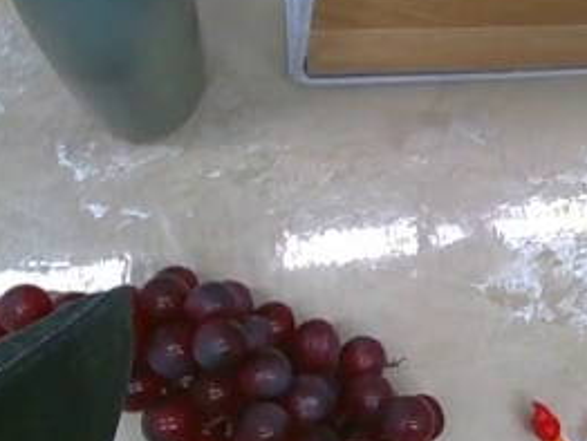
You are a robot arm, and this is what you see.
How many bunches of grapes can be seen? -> There is one bunch of grapes.
What's the camera's distance to the spot located at column 115, row 19? -> 0.290 m
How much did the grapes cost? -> Can't tell from the photo.
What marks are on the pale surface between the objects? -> It has whitish smudges and scuffs, along with bright shiny reflections.
How far back from the lens is the spot at pixel column 471, row 77? -> 0.416 m
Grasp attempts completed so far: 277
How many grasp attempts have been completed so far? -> So far, 277 grasp attempts have been completed.
